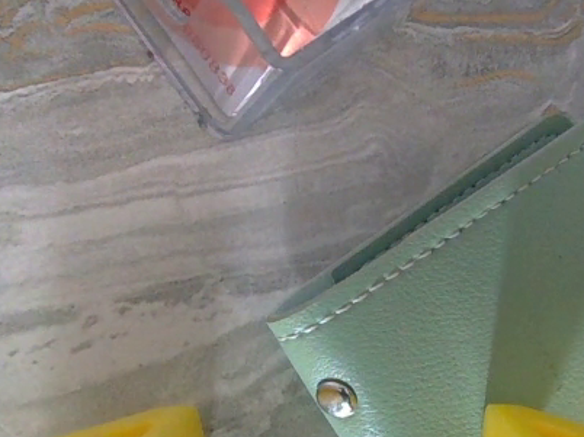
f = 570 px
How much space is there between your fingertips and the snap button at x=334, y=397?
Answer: 0.8 cm
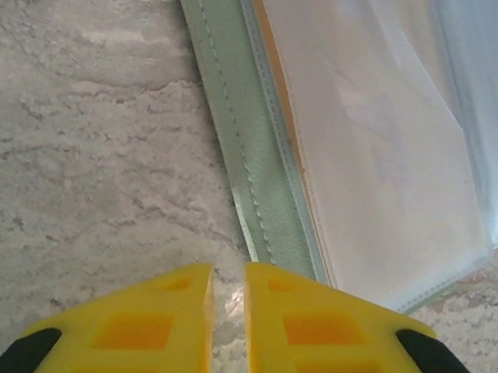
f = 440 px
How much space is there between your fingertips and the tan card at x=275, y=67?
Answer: 5.5 cm
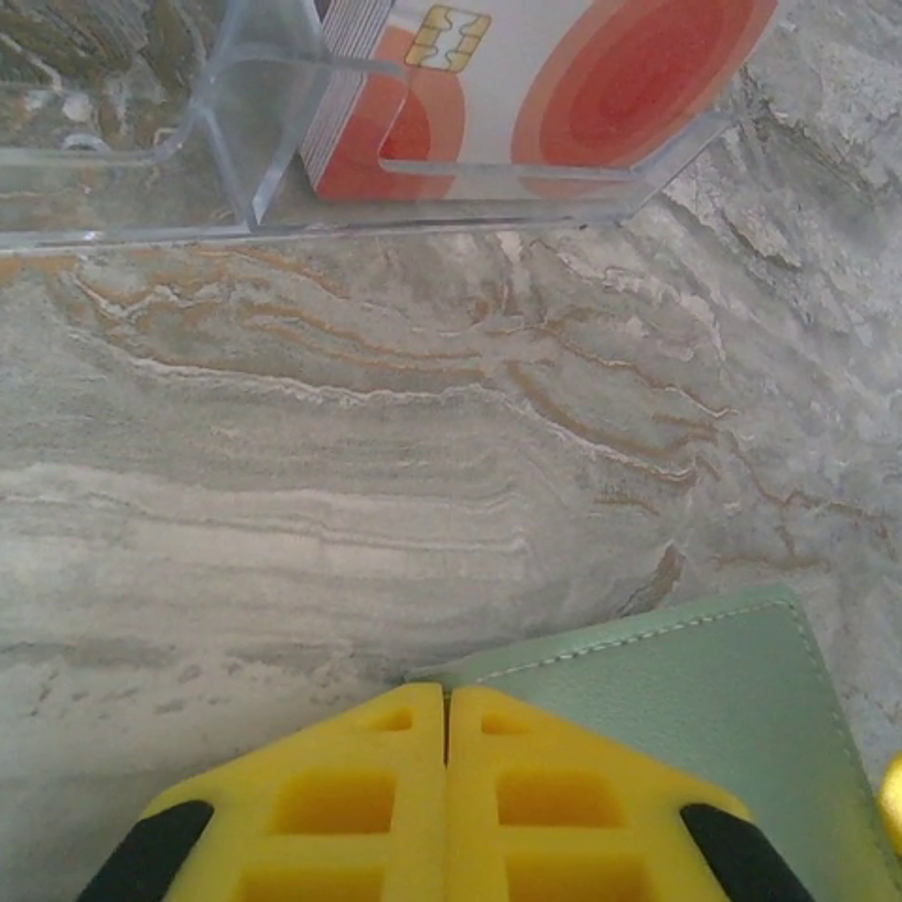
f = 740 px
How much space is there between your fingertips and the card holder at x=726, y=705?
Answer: 5.7 cm
